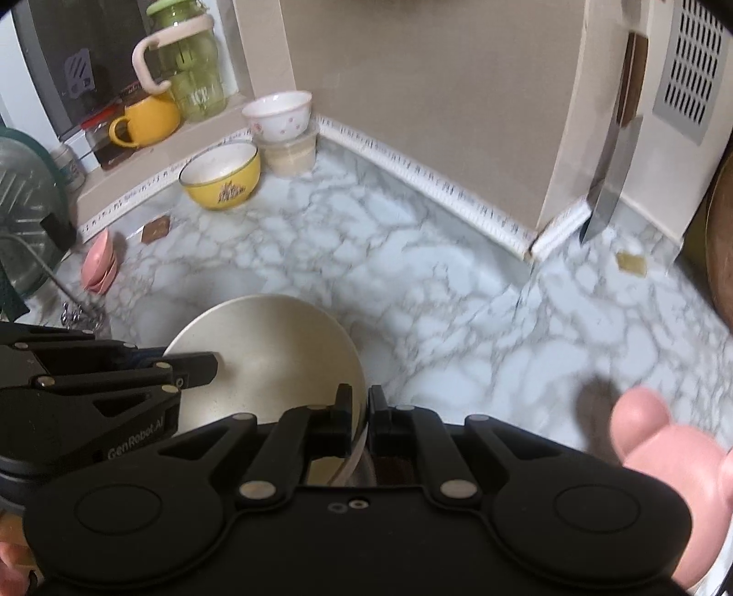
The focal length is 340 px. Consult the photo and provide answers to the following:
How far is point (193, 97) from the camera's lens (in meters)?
0.43

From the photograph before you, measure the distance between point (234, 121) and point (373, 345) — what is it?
462mm

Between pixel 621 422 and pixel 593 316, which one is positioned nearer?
pixel 621 422

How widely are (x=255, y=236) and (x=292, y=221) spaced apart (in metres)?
0.06

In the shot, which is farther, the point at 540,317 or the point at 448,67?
the point at 540,317

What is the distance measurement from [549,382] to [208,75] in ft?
2.14

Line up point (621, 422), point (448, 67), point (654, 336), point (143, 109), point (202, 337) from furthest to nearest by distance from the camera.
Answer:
1. point (143, 109)
2. point (654, 336)
3. point (448, 67)
4. point (621, 422)
5. point (202, 337)

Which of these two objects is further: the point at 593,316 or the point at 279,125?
the point at 279,125

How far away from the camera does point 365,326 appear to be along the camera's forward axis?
356mm

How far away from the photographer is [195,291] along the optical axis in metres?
0.41

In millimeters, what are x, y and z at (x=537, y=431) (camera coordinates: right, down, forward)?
(164, 111, 273)

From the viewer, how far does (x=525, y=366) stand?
0.31 meters

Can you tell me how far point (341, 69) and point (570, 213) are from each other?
1.183 ft

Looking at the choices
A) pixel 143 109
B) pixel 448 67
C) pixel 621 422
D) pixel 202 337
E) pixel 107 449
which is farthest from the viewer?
pixel 143 109

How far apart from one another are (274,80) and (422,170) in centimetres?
33.5

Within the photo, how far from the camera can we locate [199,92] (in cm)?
42.2

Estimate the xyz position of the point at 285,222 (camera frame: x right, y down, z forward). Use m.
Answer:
(-0.107, -0.127, 0.466)

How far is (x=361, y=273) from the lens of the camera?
0.40 meters

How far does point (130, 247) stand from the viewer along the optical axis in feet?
1.59

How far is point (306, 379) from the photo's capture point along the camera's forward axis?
0.17 m

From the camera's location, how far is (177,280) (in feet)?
1.39

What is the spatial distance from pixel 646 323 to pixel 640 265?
0.299 ft

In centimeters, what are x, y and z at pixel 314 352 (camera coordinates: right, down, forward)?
(-2.3, 2.0, 17.1)
